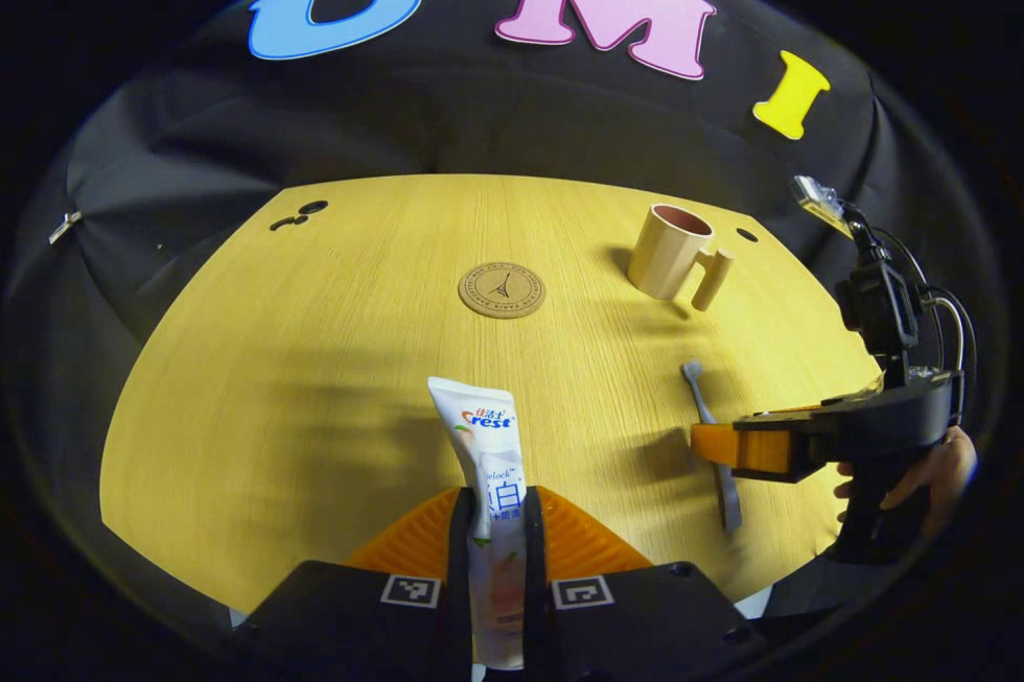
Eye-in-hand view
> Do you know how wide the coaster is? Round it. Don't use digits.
nine centimetres
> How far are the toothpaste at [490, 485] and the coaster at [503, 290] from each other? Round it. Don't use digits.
twenty-five centimetres
